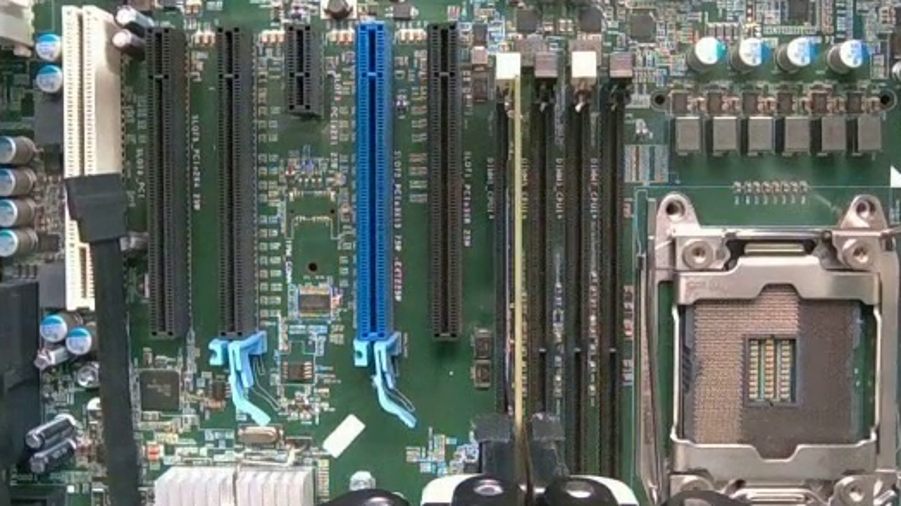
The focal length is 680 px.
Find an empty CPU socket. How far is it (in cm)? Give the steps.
Pixel: (774, 339)
Endpoints: (674, 367), (898, 363)
Size in pixels = √((898 − 674)² + (367 − 363)²) = 224 px
Actual size ≈ 6.6 cm
Distance = focal length × actual size ÷ size in pixels = 680 × 6.6 ÷ 224 = 20.0 cm
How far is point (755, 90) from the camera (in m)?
0.198
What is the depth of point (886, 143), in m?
0.198
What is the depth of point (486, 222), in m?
0.201
